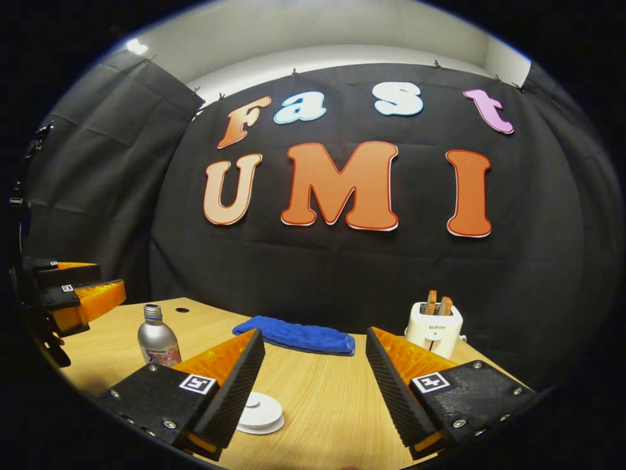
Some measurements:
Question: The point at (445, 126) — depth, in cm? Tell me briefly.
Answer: The distance from the camera to the point at (445, 126) is 51.5 cm.

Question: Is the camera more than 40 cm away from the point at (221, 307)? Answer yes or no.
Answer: yes

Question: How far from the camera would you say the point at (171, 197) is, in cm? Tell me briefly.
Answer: The point at (171, 197) sits 89.6 cm from the camera.

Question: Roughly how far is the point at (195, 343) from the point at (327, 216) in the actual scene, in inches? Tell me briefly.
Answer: The real-world distance between the point at (195, 343) and the point at (327, 216) is approximately 22.9 in.

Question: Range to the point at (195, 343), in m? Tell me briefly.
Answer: The distance from the camera to the point at (195, 343) is 0.425 m.

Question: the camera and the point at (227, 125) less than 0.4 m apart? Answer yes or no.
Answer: no

